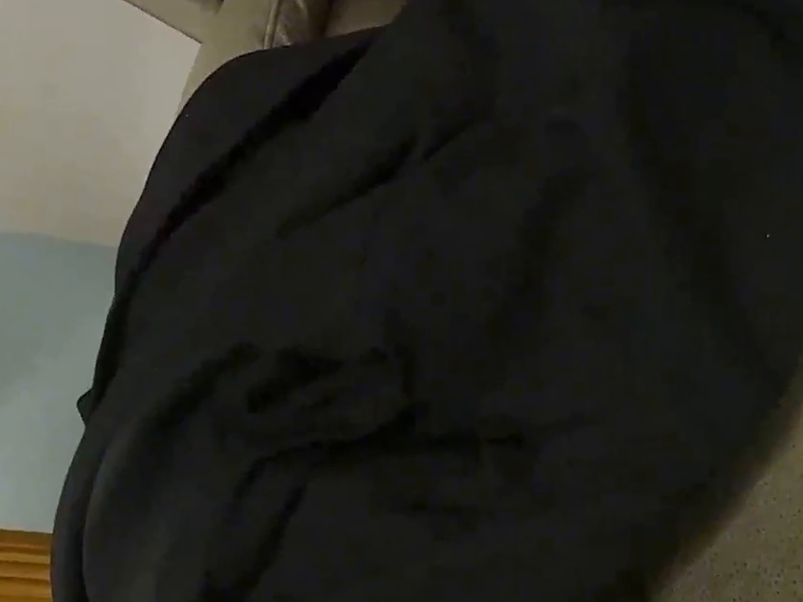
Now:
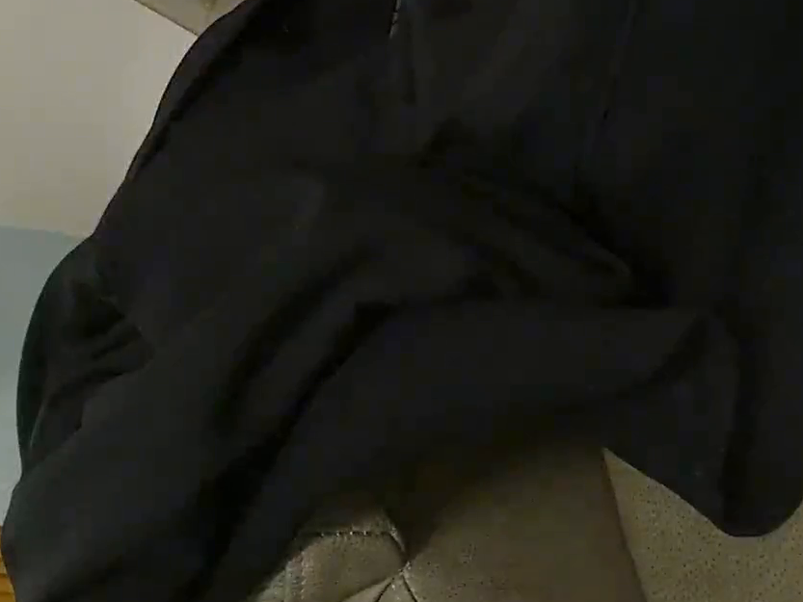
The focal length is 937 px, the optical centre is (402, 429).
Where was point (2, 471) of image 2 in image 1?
[5, 475]
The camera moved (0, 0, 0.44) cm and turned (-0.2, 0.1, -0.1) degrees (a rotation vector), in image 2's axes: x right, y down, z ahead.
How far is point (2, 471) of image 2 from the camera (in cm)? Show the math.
Match in image 1: (5, 475)
Lens distortion: small
Without the rotation = (5, 475) rotated by (0.2, -0.1, 0.1) degrees = (3, 471)
Disparity in x = 3 − 2 = 1 px, too small to triangulate
Depth ≈ 125.2 cm
